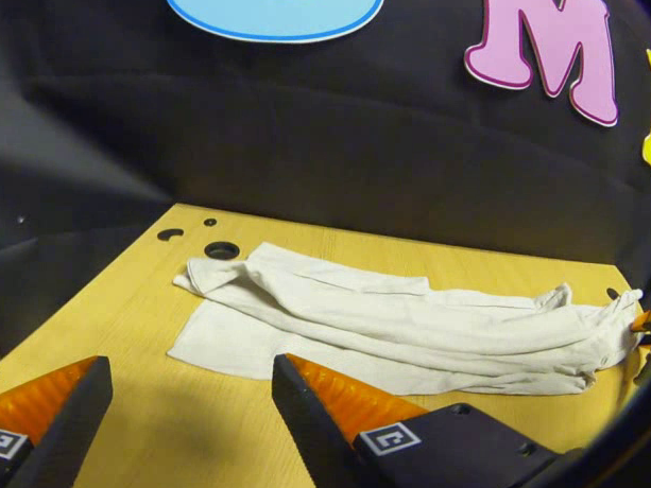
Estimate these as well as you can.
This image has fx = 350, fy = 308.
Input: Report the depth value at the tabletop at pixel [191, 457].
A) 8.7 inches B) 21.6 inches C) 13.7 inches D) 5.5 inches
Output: A)
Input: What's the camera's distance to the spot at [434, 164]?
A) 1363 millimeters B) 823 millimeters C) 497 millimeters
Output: C)
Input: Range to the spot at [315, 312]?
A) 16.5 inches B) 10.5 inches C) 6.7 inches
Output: A)
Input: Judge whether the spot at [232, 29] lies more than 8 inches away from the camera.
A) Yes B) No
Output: A)
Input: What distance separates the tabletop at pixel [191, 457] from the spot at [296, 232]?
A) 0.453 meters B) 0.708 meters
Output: A)
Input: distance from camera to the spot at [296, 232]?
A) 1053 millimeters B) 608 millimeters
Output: B)
